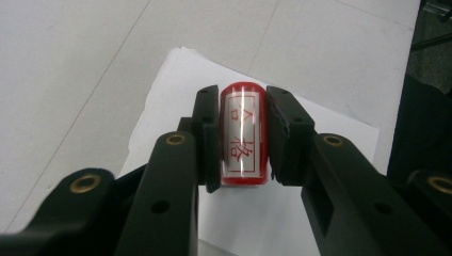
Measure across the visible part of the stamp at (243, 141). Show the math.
True size ≈ 4.7 cm
Edge pixels: (243, 82), (243, 185)
Apparent size = 185 - 82 = 103 px
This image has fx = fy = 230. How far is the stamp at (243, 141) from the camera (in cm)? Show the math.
Distance from the camera = focal length * true size / apparent size = 230 * 4.7 / 103 = 10.5 cm
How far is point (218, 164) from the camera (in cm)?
9.0
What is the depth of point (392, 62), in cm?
17.4
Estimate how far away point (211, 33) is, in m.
0.172
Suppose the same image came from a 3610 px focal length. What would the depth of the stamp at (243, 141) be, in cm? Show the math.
Distance from the camera = focal length * true size / apparent size = 3610 * 4.7 / 103 = 164.7 cm
